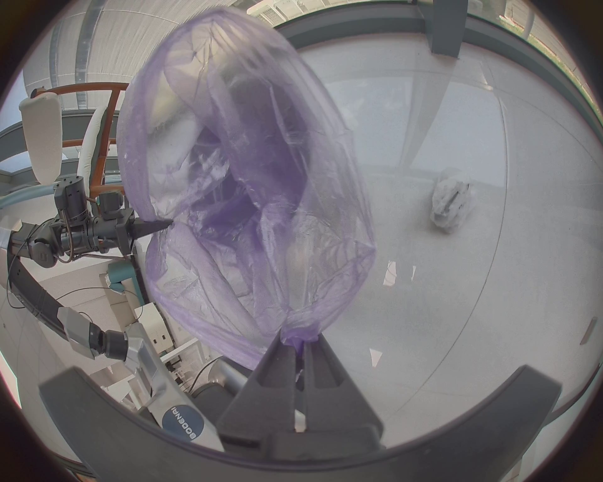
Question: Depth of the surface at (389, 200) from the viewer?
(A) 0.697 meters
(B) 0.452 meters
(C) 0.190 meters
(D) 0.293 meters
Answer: (D) 0.293 meters

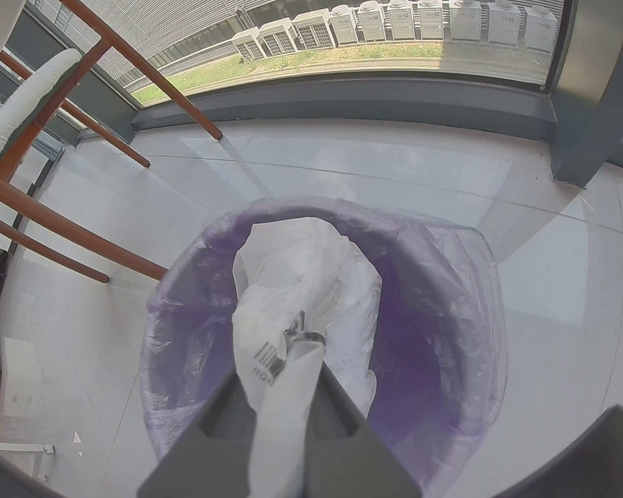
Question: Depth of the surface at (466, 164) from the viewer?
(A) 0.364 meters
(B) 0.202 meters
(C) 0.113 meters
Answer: (A) 0.364 meters

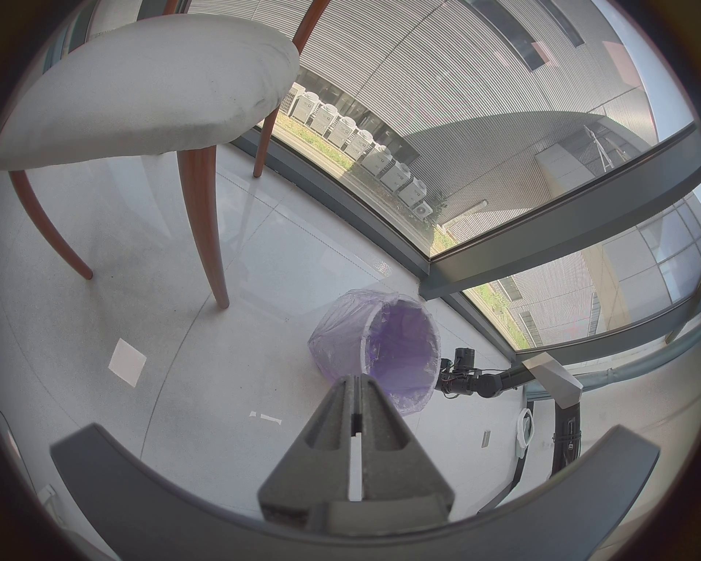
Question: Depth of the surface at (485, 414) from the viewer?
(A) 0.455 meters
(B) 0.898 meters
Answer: (B) 0.898 meters

